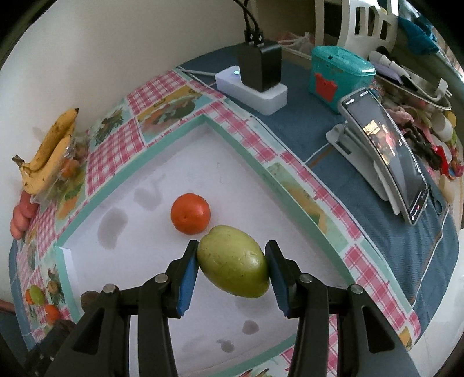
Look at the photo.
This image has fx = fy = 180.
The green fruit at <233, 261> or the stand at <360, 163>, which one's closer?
the green fruit
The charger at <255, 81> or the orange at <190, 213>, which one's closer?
the orange
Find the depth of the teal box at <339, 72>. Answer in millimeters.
146 millimeters
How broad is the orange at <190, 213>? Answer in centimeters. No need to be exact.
4 centimeters
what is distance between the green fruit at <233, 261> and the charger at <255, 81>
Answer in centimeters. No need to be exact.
21 centimeters
